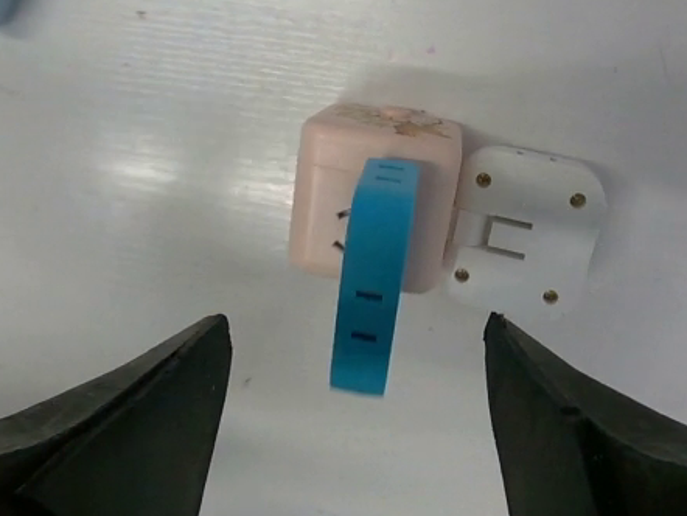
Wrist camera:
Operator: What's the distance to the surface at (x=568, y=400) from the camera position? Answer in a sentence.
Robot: The distance between the lens and the surface at (x=568, y=400) is 3.6in.
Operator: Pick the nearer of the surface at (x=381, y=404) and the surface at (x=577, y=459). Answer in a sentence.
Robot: When the surface at (x=381, y=404) and the surface at (x=577, y=459) are compared by distance to the camera, the closer is the surface at (x=577, y=459).
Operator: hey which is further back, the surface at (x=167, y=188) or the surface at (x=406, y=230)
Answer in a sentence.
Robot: Measured from the camera, the farther of the surface at (x=167, y=188) and the surface at (x=406, y=230) is the surface at (x=167, y=188).
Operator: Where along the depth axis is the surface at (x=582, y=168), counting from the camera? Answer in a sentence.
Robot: The z-distance from the camera to the surface at (x=582, y=168) is 8.8in.
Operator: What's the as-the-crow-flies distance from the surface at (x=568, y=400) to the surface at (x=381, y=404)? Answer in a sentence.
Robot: The surface at (x=381, y=404) lies at a distance from the surface at (x=568, y=400) of about 8.9in.
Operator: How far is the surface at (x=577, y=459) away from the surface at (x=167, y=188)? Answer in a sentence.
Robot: The distance from the surface at (x=577, y=459) to the surface at (x=167, y=188) is 9.7in.
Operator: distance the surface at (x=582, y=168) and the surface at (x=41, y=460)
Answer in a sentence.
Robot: The surface at (x=582, y=168) and the surface at (x=41, y=460) sit about 8.0in from each other.
